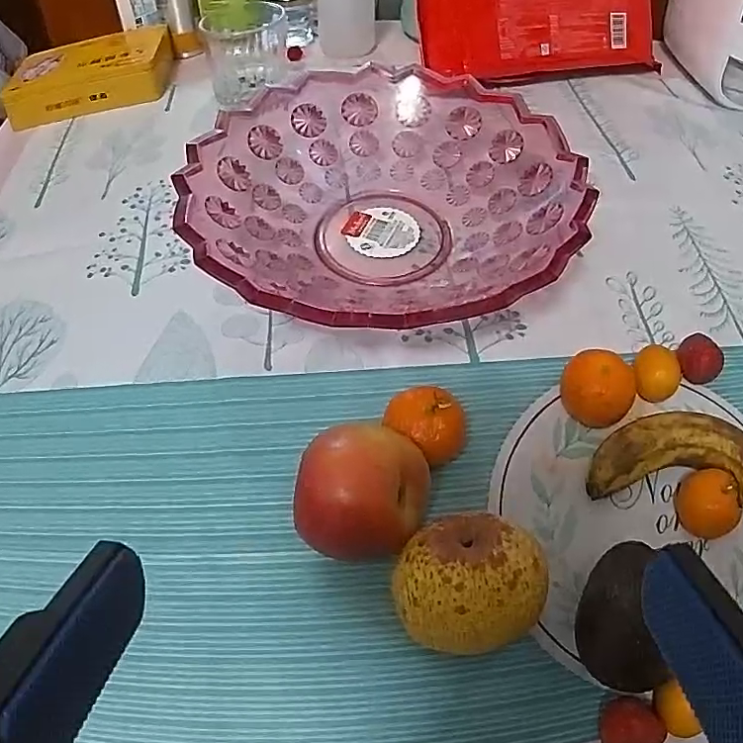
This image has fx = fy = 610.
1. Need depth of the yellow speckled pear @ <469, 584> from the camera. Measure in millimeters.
Looks like 245 mm.
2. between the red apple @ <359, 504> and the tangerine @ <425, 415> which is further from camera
The tangerine is the farther one.
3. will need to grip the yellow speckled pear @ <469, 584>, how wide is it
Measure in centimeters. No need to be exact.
I'd estimate 7 cm.
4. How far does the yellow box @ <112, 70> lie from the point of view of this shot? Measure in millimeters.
Roughly 516 mm.
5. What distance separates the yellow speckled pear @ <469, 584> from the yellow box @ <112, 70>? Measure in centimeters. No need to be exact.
Best guess: 57 cm.
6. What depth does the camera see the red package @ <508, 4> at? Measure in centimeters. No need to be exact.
Close to 49 cm.
